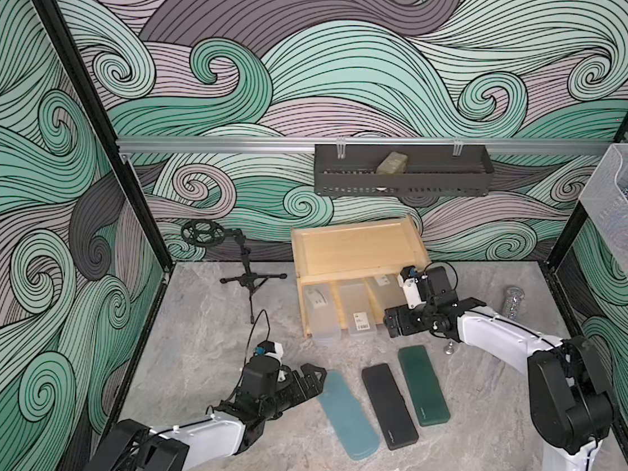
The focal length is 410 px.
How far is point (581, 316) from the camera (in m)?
1.14
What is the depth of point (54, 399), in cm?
79.5
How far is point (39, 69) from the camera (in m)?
0.76
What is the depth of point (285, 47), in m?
0.83
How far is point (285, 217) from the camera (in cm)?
116.8
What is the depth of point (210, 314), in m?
1.12
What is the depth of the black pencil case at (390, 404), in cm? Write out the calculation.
Edges: (377, 364), (404, 445)
Real size: about 19.7 cm
Size in pixels = sqrt((404 - 377)^2 + (445 - 364)^2) = 85 px
Distance from the camera = focal length * real size / size in pixels = 410 * 19.7 / 85 = 95.0 cm
